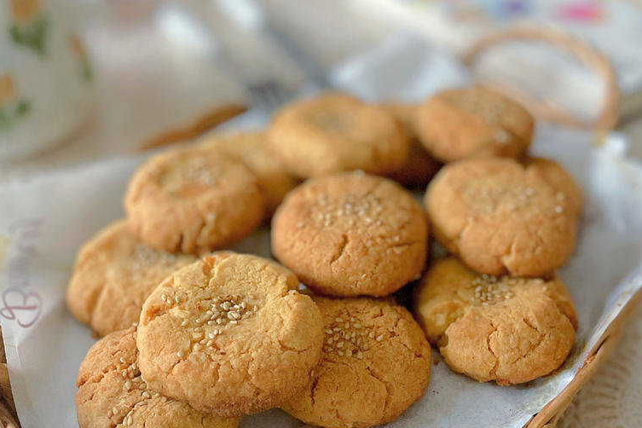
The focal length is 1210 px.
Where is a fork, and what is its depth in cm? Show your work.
Pixel: (217, 54)
Edge pixels: (158, 8), (282, 105)
Size in pixels = √((282 − 158)² + (105 − 8)²) = 157 px
True size ≈ 7.9 cm
Depth = focal length × true size ÷ size in pixels = 1210 × 7.9 ÷ 157 = 60.9 cm
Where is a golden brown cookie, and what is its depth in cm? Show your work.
Pixel: (228, 336)
Edge pixels: (137, 338), (321, 333)
Size in pixels = √((321 − 137)² + (338 − 333)²) = 184 px
True size ≈ 5.8 cm
Depth = focal length × true size ÷ size in pixels = 1210 × 5.8 ÷ 184 = 38.1 cm
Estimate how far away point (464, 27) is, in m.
0.612
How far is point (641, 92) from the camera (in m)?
0.558
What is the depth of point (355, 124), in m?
0.482
